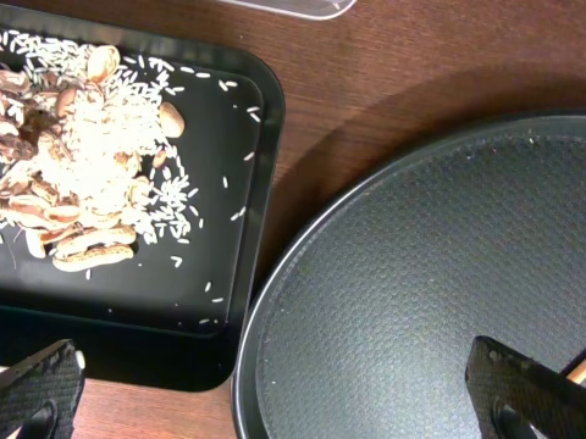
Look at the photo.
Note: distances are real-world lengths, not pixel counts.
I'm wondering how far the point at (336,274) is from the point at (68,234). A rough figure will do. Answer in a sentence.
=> It's about 0.16 m.
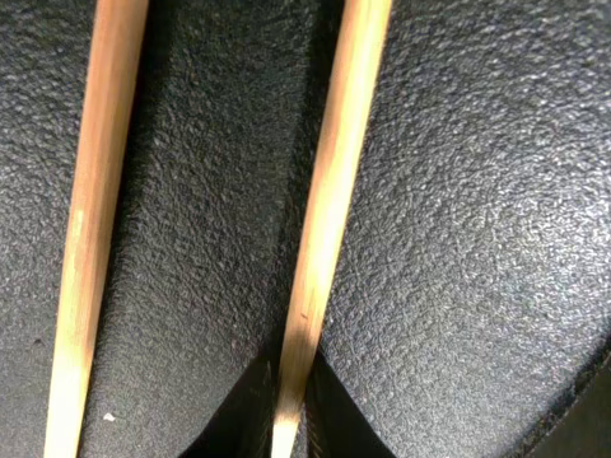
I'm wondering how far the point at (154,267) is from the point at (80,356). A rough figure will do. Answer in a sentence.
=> It's about 0.03 m.
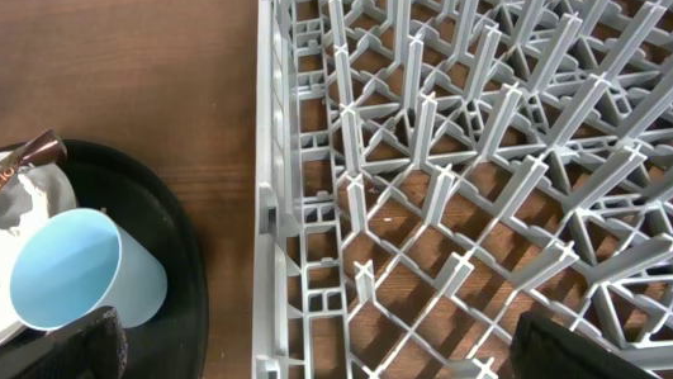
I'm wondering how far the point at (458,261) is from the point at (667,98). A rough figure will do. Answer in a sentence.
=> It's about 0.19 m.
